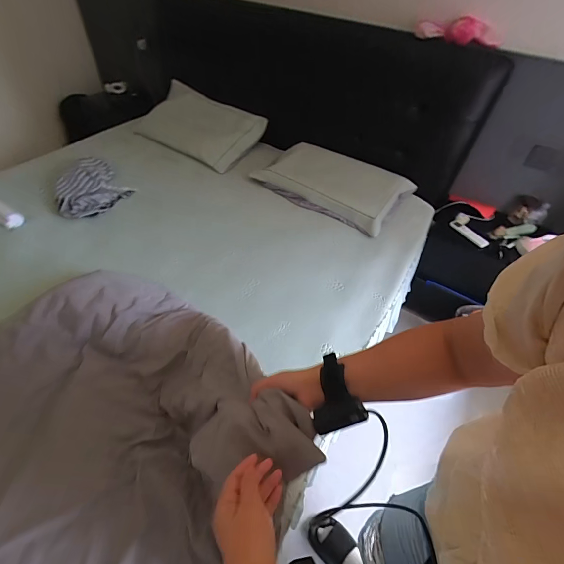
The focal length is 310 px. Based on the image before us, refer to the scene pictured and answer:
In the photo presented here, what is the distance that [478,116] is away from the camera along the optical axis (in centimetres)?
125.5

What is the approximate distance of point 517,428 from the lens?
0.219 m

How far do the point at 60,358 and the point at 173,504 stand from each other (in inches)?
17.17

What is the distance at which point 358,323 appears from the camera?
106.8 cm

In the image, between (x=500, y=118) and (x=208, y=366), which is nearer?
(x=208, y=366)

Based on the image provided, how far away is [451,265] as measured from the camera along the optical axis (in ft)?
4.402

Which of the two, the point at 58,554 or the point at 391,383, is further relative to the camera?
the point at 58,554

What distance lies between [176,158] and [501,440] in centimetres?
161.9

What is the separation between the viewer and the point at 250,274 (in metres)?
1.113

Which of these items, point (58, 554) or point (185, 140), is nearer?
point (58, 554)

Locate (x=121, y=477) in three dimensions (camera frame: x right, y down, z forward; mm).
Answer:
(-321, 393, 623)

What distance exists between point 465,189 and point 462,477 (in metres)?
1.395

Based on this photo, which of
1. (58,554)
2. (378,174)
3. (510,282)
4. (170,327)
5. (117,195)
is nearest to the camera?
(510,282)

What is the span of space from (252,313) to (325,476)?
2.020 ft

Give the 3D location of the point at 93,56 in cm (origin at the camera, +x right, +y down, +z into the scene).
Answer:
(-103.6, -123.6, 170.2)

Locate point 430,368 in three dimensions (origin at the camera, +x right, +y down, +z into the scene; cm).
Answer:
(19.7, 11.5, 41.0)

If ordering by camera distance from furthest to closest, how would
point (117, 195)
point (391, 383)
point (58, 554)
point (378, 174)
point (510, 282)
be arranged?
1. point (378, 174)
2. point (117, 195)
3. point (58, 554)
4. point (391, 383)
5. point (510, 282)

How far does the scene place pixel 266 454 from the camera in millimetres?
417

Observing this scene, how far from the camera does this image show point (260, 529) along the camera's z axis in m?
0.320

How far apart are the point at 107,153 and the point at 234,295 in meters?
1.089

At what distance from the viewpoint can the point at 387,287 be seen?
3.650 feet

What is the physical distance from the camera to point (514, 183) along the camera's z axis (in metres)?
1.372

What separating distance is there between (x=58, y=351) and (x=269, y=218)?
0.856 meters
